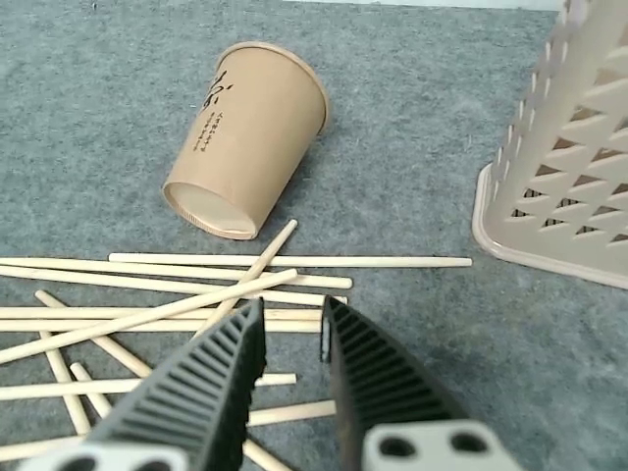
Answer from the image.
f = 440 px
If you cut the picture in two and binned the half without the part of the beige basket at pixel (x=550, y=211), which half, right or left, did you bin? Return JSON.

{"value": "left"}

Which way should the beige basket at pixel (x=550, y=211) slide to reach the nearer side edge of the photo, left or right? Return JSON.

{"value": "right"}

